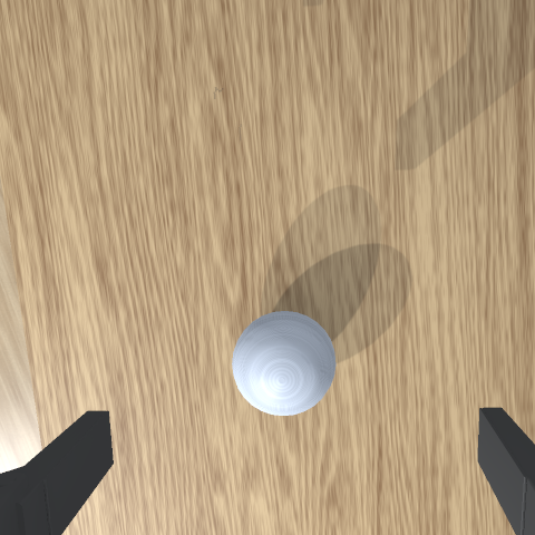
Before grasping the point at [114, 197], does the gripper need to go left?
yes
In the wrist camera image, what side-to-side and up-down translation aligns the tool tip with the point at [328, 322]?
0.010 meters right, 0.006 meters up
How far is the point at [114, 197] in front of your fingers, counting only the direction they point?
0.092 meters
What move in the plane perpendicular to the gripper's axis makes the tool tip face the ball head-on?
0.007 meters left, 0.003 meters up
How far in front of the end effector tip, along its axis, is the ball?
0.050 meters
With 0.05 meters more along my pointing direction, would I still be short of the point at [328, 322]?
yes
